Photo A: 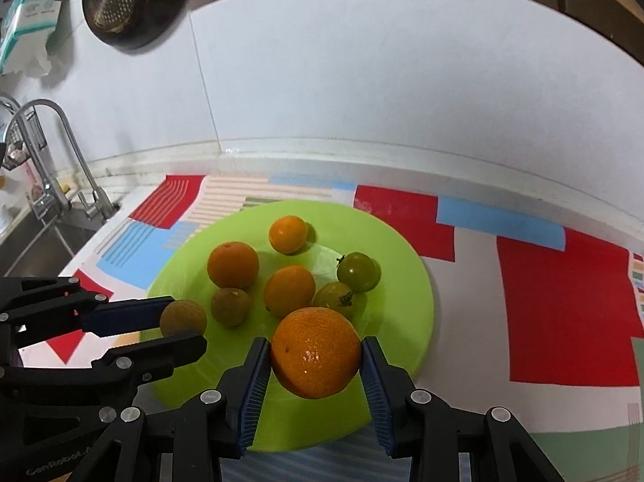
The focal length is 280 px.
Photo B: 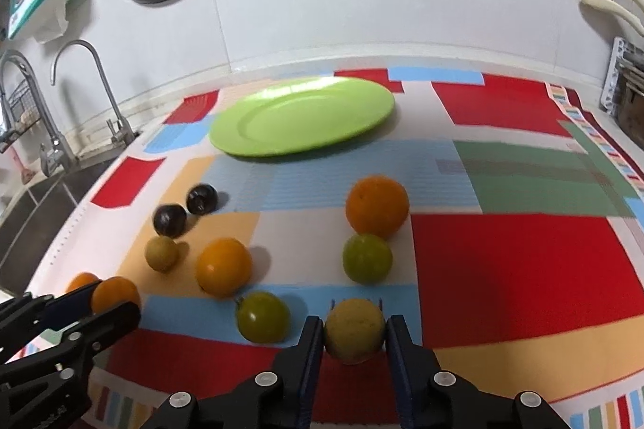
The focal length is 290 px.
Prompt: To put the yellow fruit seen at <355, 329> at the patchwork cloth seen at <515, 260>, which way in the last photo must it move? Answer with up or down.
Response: Up.

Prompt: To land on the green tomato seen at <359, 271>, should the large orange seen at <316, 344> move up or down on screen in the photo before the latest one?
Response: Up.

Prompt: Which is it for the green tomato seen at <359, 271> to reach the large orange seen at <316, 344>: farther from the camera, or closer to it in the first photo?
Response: Closer.

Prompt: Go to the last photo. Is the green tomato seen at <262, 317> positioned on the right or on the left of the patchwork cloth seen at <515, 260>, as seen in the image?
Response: Left.

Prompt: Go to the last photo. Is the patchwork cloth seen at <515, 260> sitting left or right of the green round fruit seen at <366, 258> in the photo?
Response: Right.

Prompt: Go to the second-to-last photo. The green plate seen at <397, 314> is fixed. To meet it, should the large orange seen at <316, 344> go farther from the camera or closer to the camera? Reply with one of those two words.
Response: Farther.

